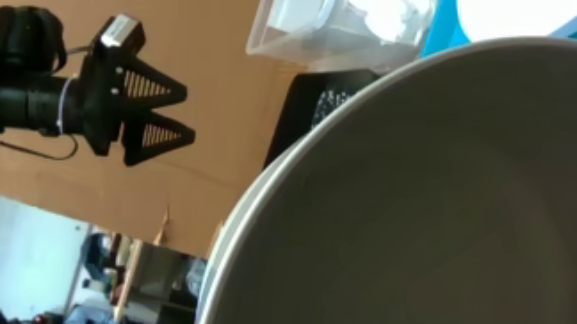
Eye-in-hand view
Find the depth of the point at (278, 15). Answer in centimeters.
~76.4 cm.
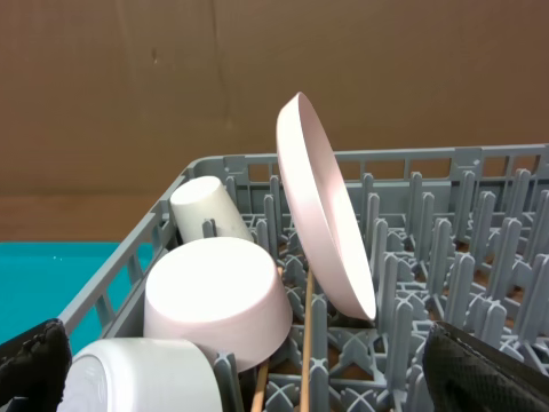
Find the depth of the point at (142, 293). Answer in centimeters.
~30.9 cm.
